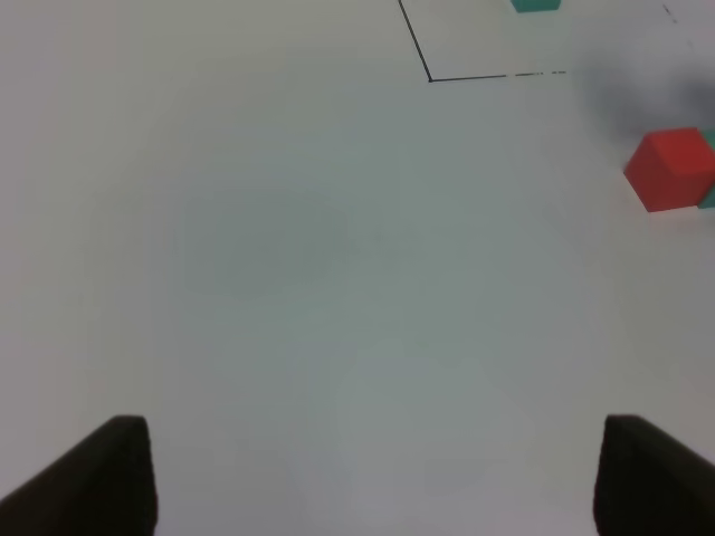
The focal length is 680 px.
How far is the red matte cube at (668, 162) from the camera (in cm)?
38.4
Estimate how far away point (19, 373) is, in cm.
30.1
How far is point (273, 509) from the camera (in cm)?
27.7
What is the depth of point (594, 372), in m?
0.33
